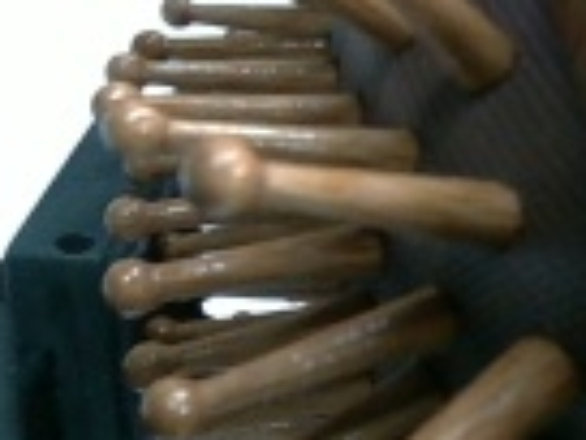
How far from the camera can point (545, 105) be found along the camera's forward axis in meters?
0.066

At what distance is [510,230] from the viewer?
2.69 inches

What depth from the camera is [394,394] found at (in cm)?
7.9

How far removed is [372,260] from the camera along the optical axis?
0.270 feet

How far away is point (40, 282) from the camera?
0.091 metres

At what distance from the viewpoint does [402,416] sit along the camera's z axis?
0.078m

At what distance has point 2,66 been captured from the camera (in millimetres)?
390
